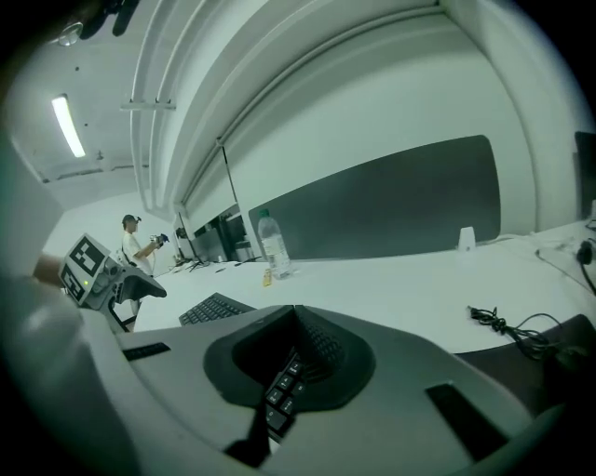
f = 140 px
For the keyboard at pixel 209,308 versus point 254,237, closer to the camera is the keyboard at pixel 209,308.
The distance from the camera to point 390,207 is 29.8 centimetres.
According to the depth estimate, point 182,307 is 38.2 centimetres from the camera.
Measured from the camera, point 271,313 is 9.2 centimetres away.
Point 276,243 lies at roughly 41.0 centimetres from the camera.
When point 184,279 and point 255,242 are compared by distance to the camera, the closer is point 184,279.
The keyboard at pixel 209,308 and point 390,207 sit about 51.9 centimetres from each other.
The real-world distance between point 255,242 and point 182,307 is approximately 77.0 centimetres.
